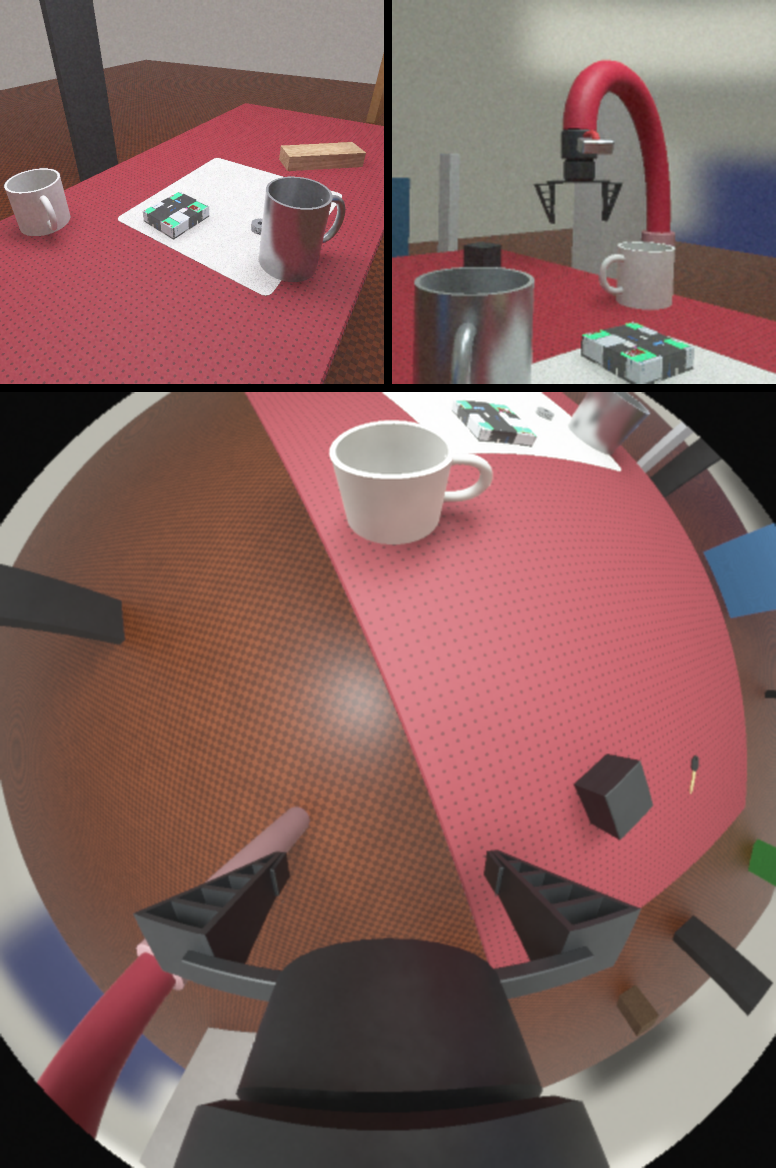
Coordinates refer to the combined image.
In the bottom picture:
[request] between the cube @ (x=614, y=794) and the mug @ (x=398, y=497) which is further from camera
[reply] The cube is the farther one.
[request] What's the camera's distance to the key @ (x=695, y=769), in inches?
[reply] It's about 7.9 inches away.
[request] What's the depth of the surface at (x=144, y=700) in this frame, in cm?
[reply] Estimated at 88.2 centimetres.
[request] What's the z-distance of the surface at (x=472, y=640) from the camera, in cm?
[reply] 19.4 centimetres from the camera.
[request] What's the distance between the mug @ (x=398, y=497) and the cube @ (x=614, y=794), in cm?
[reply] Around 25.3 centimetres, point to point.
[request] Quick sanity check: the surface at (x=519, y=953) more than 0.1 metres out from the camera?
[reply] yes
